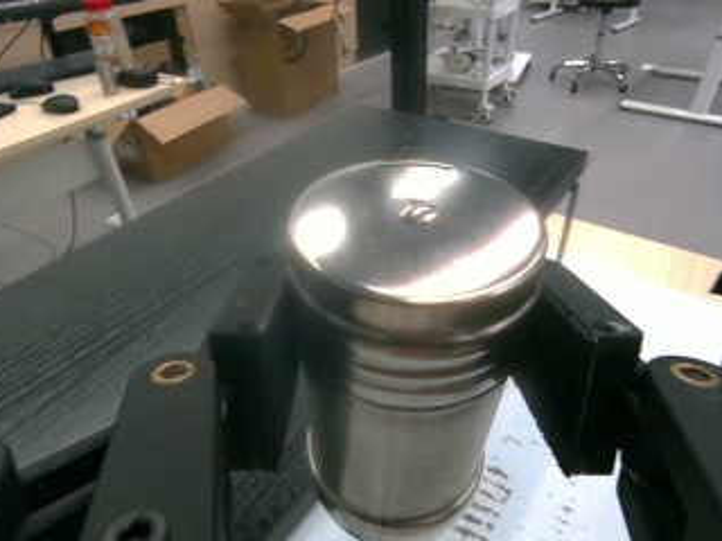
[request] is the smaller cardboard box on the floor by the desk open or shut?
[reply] open
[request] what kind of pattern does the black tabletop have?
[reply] it has a streaky wood grain pattern.
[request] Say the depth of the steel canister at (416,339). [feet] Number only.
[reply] 0.2
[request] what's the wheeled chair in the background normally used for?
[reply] it's used for sitting on and rolling around while you work.
